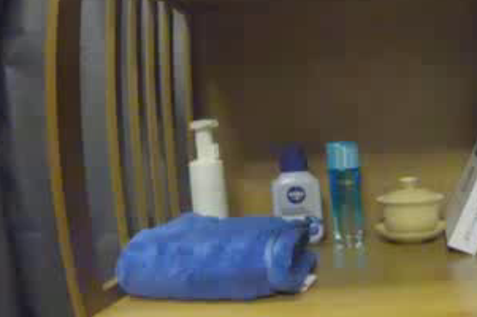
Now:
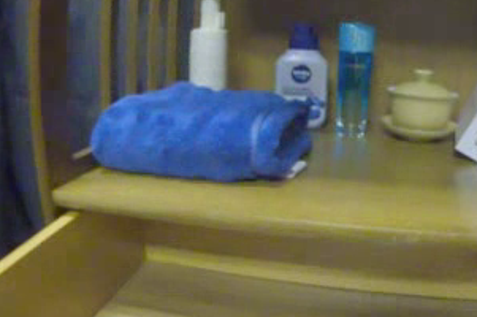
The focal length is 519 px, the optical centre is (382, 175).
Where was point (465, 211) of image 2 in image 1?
[465, 298]
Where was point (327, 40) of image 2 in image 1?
[315, 160]
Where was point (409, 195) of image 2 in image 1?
[413, 291]
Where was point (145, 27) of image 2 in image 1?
[147, 164]
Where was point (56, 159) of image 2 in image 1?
[88, 291]
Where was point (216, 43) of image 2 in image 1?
[214, 173]
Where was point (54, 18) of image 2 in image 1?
[72, 158]
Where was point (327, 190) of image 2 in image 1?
[339, 297]
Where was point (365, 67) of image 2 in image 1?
[354, 182]
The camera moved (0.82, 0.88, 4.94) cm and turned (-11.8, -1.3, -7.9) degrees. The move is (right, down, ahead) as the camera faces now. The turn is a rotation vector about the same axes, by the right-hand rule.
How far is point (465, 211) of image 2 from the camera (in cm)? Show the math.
Match in image 1: (465, 298)
Lens distortion: too large to triangulate
Depth by eye ≈ 38.2 cm
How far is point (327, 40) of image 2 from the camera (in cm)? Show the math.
Match in image 1: (315, 160)
Lens distortion: too large to triangulate
Depth by eye ≈ 64.3 cm
